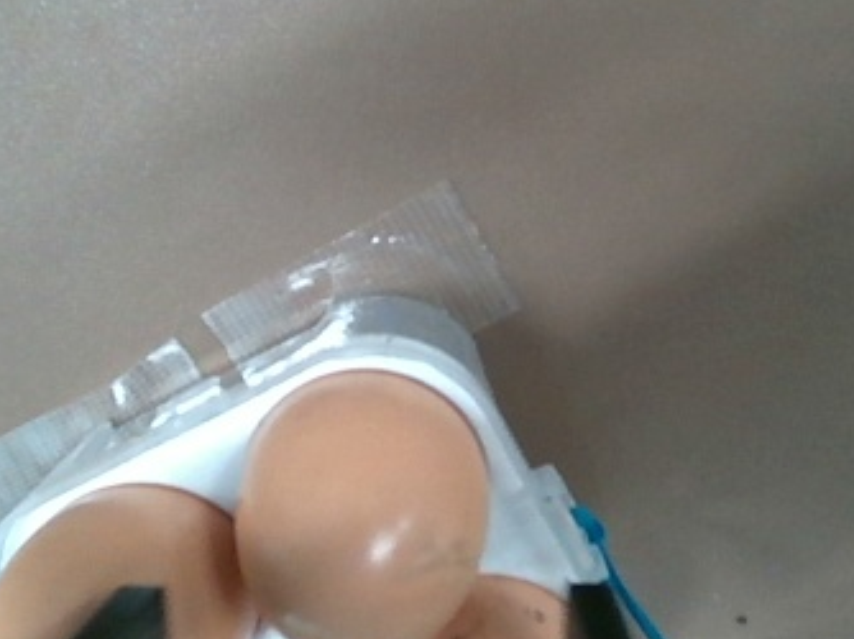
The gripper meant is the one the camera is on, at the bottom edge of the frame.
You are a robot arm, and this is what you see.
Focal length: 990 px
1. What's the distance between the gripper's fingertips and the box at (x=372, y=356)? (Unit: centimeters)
4.5 cm
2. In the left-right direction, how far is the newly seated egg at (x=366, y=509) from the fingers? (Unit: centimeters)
0.1 cm right
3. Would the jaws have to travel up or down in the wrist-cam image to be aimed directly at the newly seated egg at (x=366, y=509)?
up
